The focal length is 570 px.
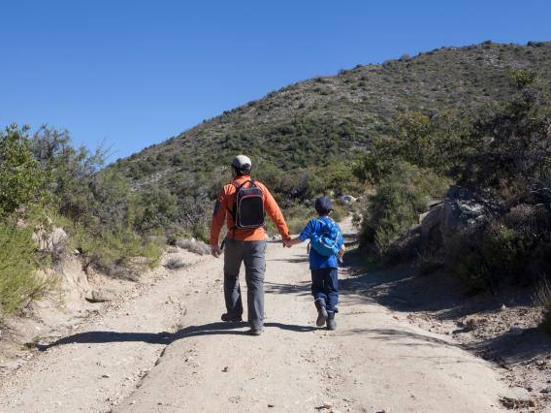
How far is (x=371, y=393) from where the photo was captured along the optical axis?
15.7 ft

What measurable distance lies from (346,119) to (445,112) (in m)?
23.1

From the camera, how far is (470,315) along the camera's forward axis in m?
8.17

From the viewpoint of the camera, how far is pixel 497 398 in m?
4.78

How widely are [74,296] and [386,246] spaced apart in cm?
715

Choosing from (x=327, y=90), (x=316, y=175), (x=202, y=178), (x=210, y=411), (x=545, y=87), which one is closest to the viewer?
(x=210, y=411)

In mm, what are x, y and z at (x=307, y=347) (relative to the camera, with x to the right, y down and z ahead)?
(339, 1518, 6154)

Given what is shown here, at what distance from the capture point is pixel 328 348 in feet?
20.2

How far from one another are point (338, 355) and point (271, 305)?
280cm

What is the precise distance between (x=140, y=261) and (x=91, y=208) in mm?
1607

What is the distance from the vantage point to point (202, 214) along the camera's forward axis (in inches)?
805

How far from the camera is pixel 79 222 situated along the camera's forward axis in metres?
11.5

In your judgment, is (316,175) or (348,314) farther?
(316,175)

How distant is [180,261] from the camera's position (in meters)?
14.6

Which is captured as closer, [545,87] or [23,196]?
[23,196]

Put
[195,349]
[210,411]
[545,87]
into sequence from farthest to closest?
[545,87]
[195,349]
[210,411]

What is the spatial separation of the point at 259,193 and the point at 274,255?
10.6 m

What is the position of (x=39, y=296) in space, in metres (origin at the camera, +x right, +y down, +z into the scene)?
(-3.33, 1.26, 8.05)

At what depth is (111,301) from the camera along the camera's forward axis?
401 inches

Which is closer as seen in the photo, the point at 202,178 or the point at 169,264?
the point at 169,264

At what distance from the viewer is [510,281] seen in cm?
851

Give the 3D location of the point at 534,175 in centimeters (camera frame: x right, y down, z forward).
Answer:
(441, -52, 979)

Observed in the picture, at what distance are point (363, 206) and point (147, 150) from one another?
128ft
